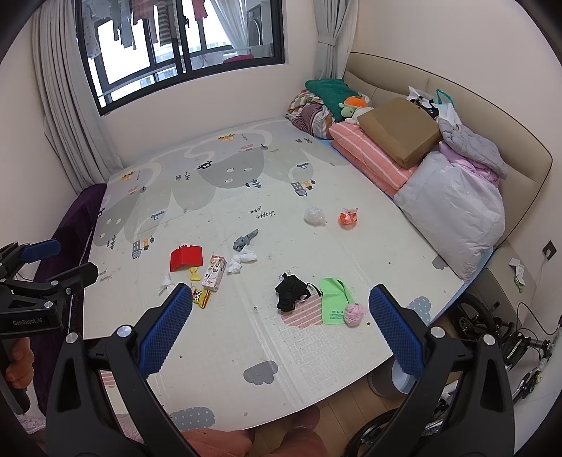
Prompt: What distance separates the spot at column 107, row 176 from the camera?
1: 0.602 m
2: 1.269 m
Response: 2

Prompt: Range to the spot at column 277, row 178?
1: 1.077 m
2: 0.646 m
3: 0.387 m
Response: 1

Prompt: How far does the spot at column 193, row 95 sit from the spot at column 277, row 178?
1: 9.528 m
2: 4.475 m
3: 2.101 m
4: 0.987 m
Response: 4

Prompt: What is the distance between the spot at column 107, row 176 and the spot at column 296, row 304, measured point to point?
1: 0.914 m
2: 1.674 m
Response: 2

Prompt: how far apart the spot at column 305, row 191 and the spot at column 291, row 176
1: 0.288 m
2: 0.137 m
Response: 2

Prompt: how far away is the spot at column 424, row 100 from the camera in this shot
1: 0.435 m
2: 0.870 m
Response: 2

Prompt: How far is the spot at column 291, row 176 from where the picture was taken?
1: 0.590 m
2: 1.992 m
3: 1.084 m
Response: 3

